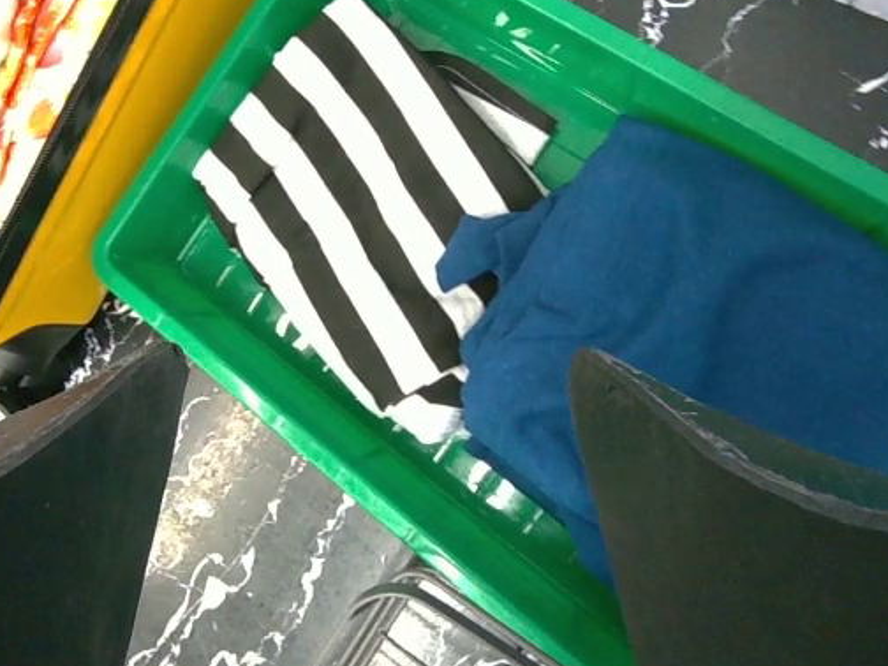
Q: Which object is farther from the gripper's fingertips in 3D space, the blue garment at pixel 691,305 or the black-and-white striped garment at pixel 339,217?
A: The black-and-white striped garment.
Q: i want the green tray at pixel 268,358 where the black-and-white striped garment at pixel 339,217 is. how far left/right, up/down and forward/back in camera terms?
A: 1.6 inches right, then 3.1 inches up, then 0.4 inches back.
